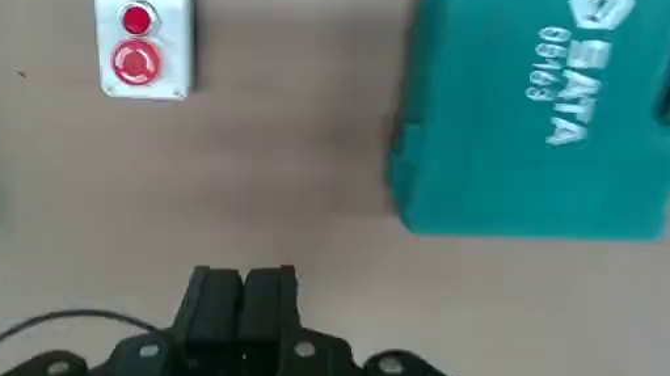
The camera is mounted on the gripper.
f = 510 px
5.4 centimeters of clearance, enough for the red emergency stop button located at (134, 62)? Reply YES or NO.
YES.
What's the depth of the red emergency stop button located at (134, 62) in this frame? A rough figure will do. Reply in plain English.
Looks like 41 centimeters.
